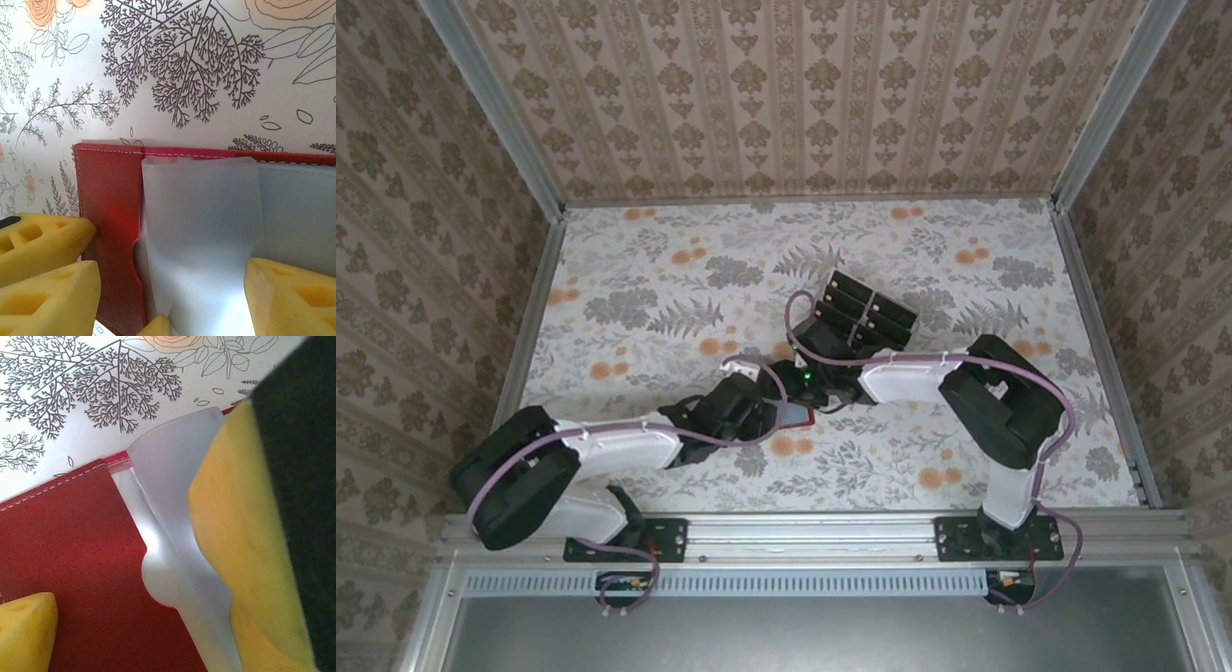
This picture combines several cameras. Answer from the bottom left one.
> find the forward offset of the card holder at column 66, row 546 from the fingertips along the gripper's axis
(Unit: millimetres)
The card holder at column 66, row 546: 16 millimetres.
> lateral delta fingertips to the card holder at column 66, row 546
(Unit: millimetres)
29 millimetres left.
